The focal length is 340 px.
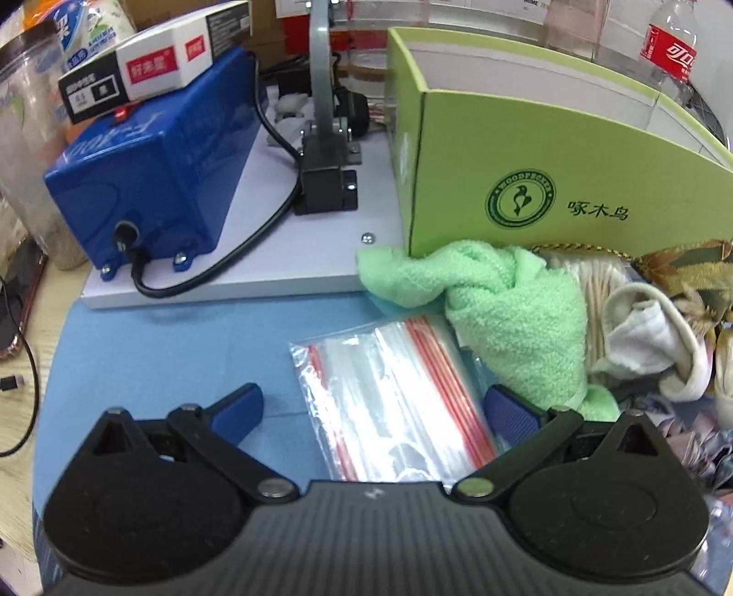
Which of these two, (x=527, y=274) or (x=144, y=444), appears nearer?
(x=144, y=444)

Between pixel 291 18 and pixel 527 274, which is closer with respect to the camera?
pixel 527 274

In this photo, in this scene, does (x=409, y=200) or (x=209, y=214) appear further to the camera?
(x=209, y=214)

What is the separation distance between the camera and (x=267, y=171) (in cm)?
21.9

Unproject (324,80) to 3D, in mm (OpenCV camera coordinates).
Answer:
(-31, -129, 164)

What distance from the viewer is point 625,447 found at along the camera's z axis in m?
0.072

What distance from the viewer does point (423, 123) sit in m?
0.111

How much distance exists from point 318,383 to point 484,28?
335 mm

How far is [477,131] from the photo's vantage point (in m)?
0.113

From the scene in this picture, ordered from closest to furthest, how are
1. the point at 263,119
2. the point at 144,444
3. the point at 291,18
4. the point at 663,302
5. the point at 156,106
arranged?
the point at 144,444 < the point at 663,302 < the point at 156,106 < the point at 263,119 < the point at 291,18

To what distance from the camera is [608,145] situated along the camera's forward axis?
0.113 meters

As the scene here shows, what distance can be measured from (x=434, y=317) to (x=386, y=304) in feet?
0.083

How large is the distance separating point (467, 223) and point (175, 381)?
163mm

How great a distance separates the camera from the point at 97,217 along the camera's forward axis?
138mm

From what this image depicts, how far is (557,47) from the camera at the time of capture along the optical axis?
0.210 metres

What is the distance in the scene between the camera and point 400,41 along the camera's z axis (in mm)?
155

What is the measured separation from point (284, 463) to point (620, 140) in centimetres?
20.4

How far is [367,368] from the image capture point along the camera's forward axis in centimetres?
15.4

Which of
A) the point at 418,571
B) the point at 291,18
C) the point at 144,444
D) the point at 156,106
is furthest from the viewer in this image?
the point at 291,18

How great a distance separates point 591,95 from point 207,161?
31.1 cm

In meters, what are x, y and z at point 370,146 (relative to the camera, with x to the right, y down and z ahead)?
(-0.005, -0.119, 0.236)

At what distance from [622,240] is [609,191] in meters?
0.044

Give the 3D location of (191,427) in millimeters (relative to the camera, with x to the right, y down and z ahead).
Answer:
(-50, 33, 78)
